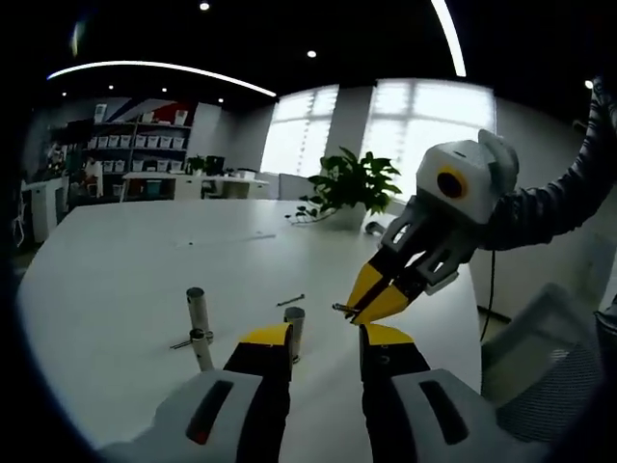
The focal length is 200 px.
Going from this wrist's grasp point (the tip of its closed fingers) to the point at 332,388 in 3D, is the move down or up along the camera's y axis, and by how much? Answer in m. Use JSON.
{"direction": "down", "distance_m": 0.090}

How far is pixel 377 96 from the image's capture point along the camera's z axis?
8.400ft

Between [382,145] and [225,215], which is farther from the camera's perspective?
[382,145]

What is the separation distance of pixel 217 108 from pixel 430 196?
600.4 cm

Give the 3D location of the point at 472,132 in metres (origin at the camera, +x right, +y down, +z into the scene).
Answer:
(1.899, -1.307, 1.796)

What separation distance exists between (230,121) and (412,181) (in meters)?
4.985

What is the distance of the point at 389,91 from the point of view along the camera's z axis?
2419 millimetres

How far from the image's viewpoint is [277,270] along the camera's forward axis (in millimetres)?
388

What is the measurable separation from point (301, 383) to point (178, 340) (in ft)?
0.461

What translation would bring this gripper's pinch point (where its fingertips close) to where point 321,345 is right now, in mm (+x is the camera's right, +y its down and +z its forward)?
(-4, 72, 104)

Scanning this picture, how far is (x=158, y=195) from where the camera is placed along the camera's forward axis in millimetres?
3206

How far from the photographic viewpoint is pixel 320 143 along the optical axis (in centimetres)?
336.2

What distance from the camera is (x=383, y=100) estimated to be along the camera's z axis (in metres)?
2.512

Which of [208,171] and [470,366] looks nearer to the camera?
[470,366]

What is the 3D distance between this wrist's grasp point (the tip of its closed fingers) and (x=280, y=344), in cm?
4.3

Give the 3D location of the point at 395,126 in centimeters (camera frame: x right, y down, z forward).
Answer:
(104.2, -154.7, 245.4)

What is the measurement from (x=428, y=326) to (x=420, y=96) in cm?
308.3

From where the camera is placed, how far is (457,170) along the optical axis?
0.374ft

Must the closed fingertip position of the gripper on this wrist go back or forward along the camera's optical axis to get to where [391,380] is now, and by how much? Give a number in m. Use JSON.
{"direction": "back", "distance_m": 0.061}

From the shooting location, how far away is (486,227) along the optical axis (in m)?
0.122

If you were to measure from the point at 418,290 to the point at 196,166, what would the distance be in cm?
343.2

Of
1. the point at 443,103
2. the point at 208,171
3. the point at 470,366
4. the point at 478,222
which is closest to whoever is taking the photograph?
the point at 478,222

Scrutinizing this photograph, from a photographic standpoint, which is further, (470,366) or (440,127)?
(440,127)

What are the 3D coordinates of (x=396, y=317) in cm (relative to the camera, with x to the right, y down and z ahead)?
(12.3, 13.3, 30.1)

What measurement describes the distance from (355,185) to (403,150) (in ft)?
6.778

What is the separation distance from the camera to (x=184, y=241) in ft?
1.337

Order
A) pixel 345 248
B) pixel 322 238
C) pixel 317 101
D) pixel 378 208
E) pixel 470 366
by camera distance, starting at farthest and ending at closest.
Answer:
pixel 317 101, pixel 378 208, pixel 322 238, pixel 345 248, pixel 470 366
